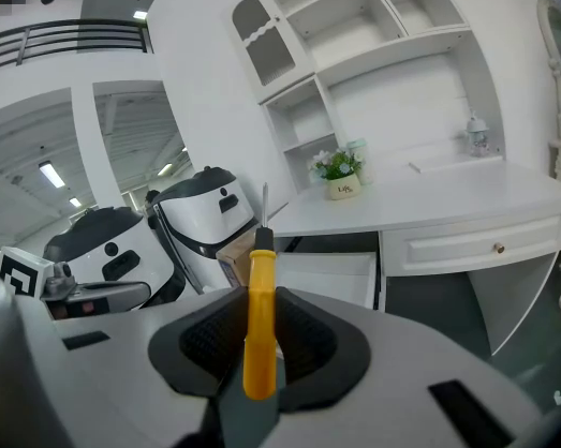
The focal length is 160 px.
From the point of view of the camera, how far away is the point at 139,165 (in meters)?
3.699

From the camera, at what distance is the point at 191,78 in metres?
0.984

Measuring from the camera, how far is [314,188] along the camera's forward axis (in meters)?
0.889

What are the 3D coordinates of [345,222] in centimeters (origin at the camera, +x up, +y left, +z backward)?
(0.3, -17.3, -41.9)

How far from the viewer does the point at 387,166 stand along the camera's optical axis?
739 millimetres

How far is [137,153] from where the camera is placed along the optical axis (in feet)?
9.846

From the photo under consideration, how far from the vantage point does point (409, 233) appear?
326 millimetres

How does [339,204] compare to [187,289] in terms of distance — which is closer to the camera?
[339,204]

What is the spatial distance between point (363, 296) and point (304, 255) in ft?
0.753

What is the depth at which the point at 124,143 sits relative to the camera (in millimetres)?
2242

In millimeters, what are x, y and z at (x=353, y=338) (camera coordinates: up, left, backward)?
(-44, -29, -54)

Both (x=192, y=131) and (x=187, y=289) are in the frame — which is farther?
(x=192, y=131)

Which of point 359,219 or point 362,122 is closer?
point 359,219

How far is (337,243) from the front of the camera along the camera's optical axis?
710 mm

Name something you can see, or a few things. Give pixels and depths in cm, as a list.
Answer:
- screwdriver (260,315): 10.0 cm

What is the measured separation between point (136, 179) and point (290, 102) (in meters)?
5.916

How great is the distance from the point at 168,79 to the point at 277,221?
1959mm

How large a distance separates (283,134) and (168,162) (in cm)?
501.4
